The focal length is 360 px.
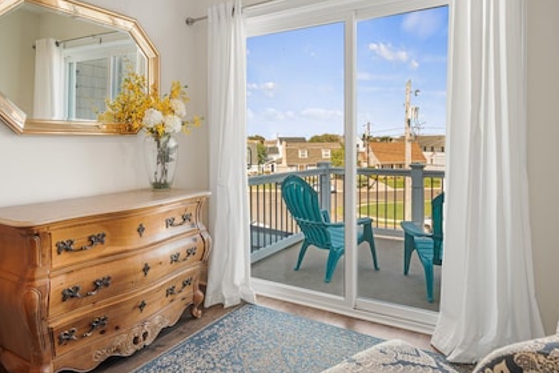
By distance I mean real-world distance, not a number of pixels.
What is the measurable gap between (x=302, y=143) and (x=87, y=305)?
1707 mm

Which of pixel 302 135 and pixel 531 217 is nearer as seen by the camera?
pixel 531 217

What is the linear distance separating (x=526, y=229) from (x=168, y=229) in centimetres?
202

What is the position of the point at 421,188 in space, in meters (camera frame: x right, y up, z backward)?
(0.97, -0.01, -2.41)

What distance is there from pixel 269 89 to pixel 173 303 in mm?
1669

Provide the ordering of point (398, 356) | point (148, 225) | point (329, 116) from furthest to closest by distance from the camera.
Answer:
point (329, 116)
point (148, 225)
point (398, 356)

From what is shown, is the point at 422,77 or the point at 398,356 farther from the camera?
the point at 422,77

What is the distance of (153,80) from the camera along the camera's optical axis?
8.73 ft

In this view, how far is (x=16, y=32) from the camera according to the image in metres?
1.96

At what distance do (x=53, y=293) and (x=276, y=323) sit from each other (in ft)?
4.34

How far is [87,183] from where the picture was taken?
93.5 inches

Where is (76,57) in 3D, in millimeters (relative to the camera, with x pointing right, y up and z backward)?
(-1260, 811, -2243)

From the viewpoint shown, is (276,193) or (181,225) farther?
(276,193)

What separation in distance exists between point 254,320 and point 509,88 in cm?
210

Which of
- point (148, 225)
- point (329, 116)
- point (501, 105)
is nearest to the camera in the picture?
point (501, 105)

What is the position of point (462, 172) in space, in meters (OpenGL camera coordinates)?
(1.03, 0.08, -1.97)

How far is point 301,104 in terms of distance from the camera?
8.88ft

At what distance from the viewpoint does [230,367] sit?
204 centimetres

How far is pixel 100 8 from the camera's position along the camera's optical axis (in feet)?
7.54

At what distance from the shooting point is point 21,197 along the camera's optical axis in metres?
2.07

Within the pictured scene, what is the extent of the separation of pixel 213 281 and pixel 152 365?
835mm

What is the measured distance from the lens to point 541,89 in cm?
181

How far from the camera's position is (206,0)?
9.56 feet
